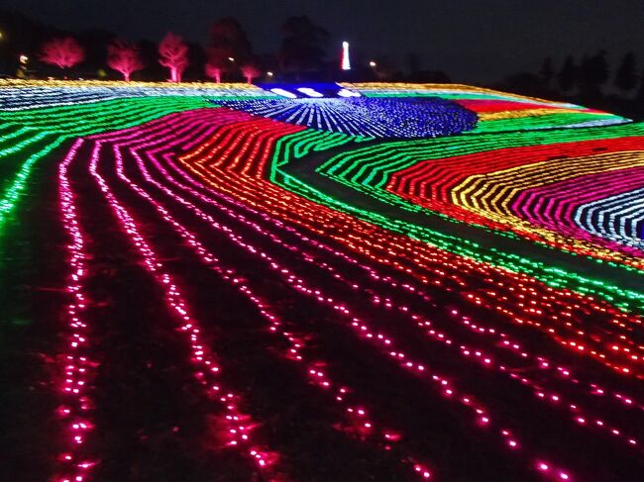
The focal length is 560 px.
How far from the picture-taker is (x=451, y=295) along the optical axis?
22.0 ft

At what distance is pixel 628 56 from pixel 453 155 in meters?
49.0

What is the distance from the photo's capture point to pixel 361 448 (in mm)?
3525

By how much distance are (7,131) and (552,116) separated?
32189mm

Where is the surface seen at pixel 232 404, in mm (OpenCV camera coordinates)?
(-613, 1118, 3855)

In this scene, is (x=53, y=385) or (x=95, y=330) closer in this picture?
(x=53, y=385)

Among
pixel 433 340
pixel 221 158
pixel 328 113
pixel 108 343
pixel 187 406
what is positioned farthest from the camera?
pixel 328 113

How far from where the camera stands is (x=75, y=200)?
8.94 m

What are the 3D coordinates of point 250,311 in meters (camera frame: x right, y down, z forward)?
(-0.69, 0.68, 5.43)

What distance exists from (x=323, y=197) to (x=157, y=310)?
8.78 meters

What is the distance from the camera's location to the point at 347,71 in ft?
197

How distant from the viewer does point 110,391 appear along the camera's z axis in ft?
12.5

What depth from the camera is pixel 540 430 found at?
4012mm

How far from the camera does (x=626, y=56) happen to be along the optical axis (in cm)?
6144

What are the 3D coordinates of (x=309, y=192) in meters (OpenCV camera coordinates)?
(-0.31, -1.21, 14.08)

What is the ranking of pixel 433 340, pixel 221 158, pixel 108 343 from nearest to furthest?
pixel 108 343, pixel 433 340, pixel 221 158

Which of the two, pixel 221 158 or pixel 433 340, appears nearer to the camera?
pixel 433 340

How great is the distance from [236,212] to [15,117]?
38.0 ft

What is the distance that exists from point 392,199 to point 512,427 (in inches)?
428

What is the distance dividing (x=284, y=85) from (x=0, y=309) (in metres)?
39.1

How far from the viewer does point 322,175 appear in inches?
682

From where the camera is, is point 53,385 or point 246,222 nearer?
point 53,385

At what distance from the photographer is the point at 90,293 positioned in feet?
17.5
